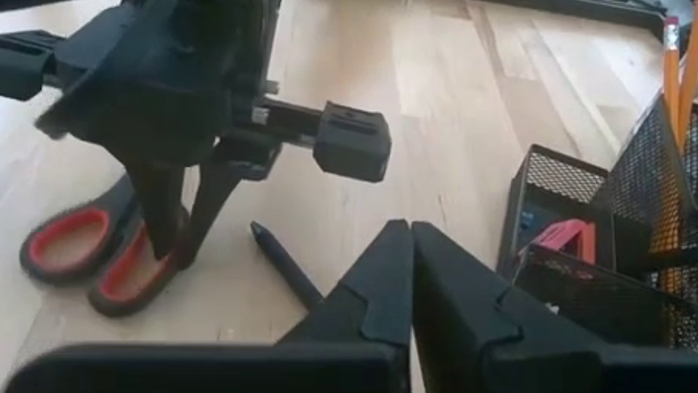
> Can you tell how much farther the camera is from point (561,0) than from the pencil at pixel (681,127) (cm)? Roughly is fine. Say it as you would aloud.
Thirty-two centimetres
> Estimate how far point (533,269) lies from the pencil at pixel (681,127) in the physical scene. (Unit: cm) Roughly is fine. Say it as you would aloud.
Eleven centimetres
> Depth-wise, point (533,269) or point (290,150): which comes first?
Point (533,269)
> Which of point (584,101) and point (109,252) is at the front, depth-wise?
Point (109,252)
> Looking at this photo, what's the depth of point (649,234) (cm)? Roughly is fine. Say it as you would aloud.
Twenty-five centimetres
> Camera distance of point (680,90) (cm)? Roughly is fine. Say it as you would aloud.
Twenty-seven centimetres
